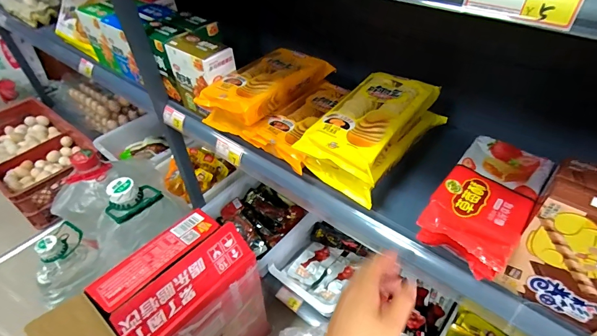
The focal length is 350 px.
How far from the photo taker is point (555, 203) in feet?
1.066

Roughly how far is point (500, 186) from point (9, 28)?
6.660 ft

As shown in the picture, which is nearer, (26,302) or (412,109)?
(412,109)

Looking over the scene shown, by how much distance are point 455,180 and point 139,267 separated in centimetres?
57.0

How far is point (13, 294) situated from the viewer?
1.265 meters

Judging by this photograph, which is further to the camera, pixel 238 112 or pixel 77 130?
pixel 77 130

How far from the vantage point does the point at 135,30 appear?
0.675 metres

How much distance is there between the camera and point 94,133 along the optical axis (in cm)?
144.7

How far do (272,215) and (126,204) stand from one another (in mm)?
406

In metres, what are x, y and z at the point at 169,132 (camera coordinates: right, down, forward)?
(-0.311, -0.086, 0.832)

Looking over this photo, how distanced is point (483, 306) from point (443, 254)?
7.8 cm

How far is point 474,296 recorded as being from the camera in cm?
44.6

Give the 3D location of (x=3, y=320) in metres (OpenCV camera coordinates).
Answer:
(-1.109, 0.574, 1.298)

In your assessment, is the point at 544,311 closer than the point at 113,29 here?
Yes

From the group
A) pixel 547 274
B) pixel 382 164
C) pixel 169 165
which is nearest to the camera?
pixel 547 274

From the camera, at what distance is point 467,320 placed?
0.746 metres

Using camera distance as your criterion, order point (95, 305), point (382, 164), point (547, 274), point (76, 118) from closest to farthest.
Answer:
point (547, 274), point (382, 164), point (95, 305), point (76, 118)

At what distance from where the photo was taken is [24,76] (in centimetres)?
173.3

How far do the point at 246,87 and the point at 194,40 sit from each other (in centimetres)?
16.0

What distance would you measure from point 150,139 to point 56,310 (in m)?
0.788

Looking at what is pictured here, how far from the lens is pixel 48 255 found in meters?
0.750

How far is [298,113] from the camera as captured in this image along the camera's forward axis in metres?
0.636

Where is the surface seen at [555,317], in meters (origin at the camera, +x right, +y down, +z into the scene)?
(0.294, 0.171, 0.395)
